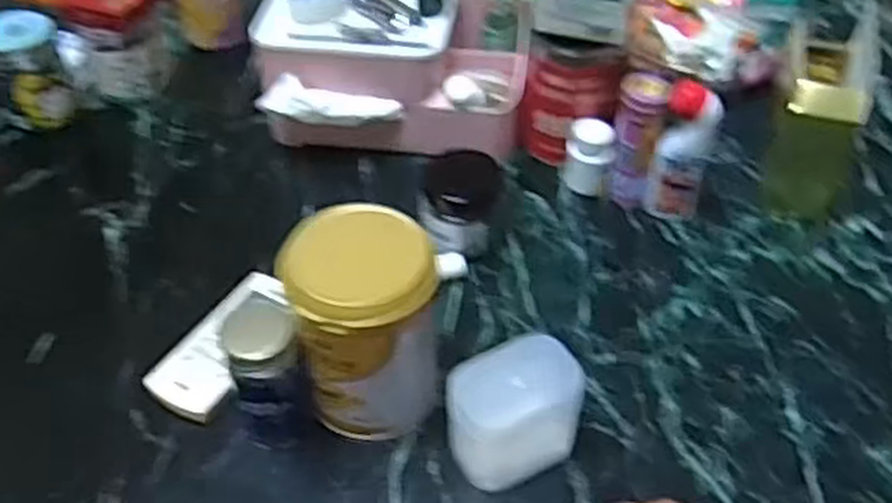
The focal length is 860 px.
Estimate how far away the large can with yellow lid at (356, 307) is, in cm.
59.8
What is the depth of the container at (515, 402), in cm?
58.8
